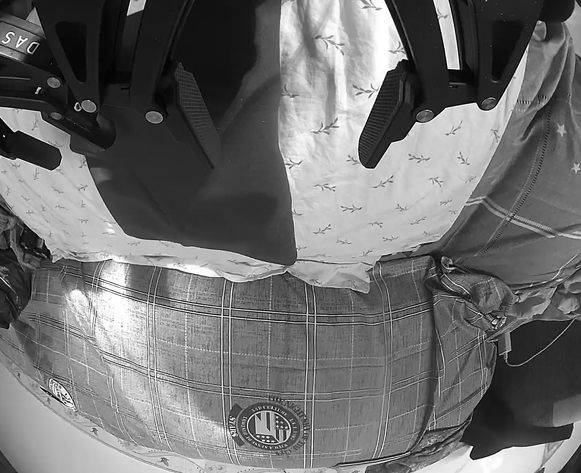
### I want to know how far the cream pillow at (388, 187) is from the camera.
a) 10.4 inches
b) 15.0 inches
a

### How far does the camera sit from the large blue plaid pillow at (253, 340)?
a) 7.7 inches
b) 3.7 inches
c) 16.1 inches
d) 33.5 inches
c

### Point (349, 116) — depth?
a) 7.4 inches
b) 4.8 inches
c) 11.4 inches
a

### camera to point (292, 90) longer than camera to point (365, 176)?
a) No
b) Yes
a

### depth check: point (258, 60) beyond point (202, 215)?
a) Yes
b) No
b

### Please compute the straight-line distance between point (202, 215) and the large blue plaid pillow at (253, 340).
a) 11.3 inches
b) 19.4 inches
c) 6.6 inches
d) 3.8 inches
a

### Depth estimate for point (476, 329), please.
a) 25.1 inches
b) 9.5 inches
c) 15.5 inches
c

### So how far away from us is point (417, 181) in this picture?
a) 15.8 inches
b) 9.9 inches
b

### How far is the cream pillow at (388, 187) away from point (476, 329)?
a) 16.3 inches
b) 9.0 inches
a

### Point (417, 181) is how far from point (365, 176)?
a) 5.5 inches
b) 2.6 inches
b

